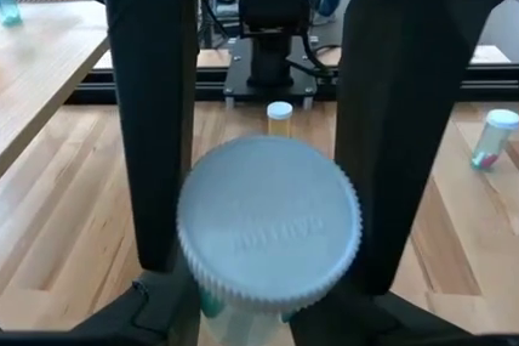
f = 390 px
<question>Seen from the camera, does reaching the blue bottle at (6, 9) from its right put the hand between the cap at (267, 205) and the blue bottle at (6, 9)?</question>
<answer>Yes.</answer>
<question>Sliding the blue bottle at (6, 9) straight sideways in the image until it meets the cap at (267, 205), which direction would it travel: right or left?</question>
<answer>Right.</answer>
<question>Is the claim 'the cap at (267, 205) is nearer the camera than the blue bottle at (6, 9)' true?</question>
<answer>Yes.</answer>
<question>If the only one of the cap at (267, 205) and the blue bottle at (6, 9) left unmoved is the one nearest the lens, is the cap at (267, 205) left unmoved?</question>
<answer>Yes.</answer>
